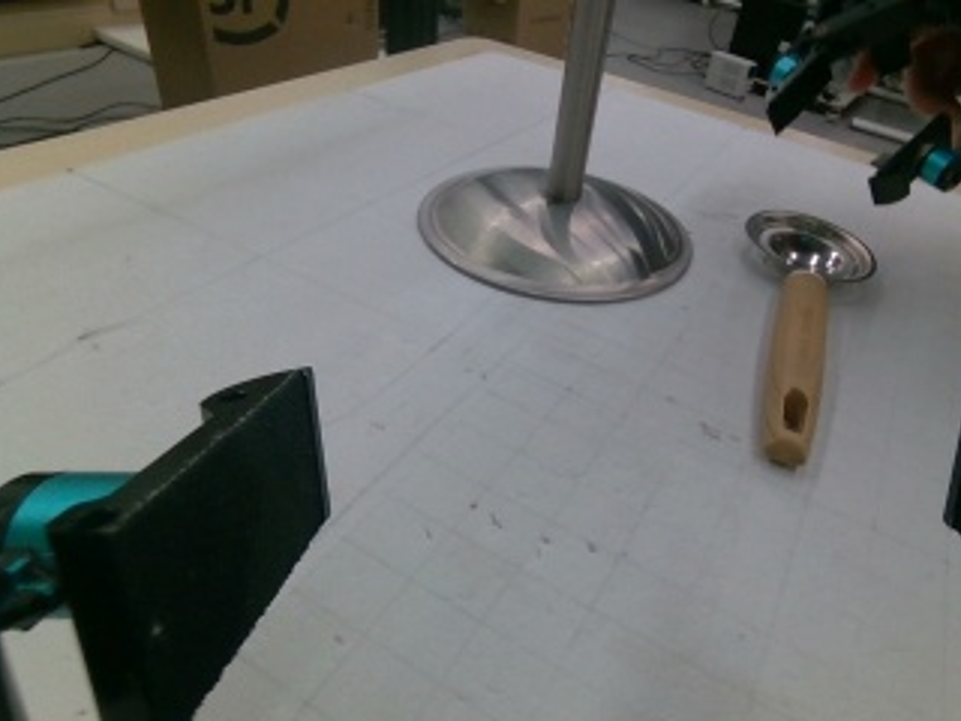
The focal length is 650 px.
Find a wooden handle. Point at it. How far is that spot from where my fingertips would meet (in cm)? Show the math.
Where the fingertips would meet: at (626, 404), depth ≈ 11.4 cm
Wooden handle: at (797, 343), depth ≈ 28.0 cm
Forward = object depth - fingertip depth = 28.0 - 11.4 = 16.6 cm
Right of the fingertips ≈ 8.8 cm
Down from the fingertips ≈ -1.5 cm
Straight-line distance = √(forward² + right² + down²) = √(16.6² + 8.8² + (-1.5)²) = 18.8 cm
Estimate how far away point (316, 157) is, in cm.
38.8
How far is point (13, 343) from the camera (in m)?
0.23
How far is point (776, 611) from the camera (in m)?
0.19
